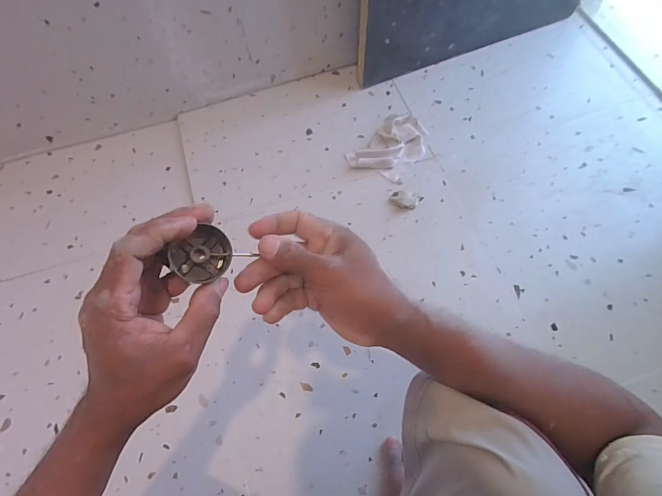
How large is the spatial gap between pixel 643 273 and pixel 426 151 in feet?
1.731

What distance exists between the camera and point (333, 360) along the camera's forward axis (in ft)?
2.417

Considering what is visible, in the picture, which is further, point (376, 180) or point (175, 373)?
point (376, 180)

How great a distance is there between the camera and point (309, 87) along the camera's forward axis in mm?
1055

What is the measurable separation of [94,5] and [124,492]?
920 mm

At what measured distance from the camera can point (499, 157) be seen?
36.63 inches

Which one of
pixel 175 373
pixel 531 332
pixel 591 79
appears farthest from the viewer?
pixel 591 79

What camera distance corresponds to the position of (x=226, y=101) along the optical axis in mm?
1039

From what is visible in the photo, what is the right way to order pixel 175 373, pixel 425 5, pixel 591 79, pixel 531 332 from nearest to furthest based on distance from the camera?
pixel 175 373 → pixel 531 332 → pixel 425 5 → pixel 591 79

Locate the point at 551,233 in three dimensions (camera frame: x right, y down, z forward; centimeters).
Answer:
(48.3, -3.2, 82.6)

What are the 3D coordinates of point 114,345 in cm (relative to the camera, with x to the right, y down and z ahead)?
(-12.8, 5.8, 22.5)

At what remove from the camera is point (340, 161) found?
93.3 cm

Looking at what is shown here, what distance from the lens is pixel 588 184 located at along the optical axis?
0.872m

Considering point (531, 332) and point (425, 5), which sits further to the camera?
point (425, 5)

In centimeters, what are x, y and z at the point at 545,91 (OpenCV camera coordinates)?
(56.8, -41.5, 100.3)

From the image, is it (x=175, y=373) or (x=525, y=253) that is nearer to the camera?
(x=175, y=373)

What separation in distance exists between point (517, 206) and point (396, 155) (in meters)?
0.299

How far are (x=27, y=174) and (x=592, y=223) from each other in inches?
53.66

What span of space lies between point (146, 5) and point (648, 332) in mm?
1200

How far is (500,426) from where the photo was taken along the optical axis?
11.72 inches

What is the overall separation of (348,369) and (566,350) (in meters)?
0.426

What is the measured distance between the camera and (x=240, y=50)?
0.932 metres

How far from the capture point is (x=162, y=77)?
92.4 cm
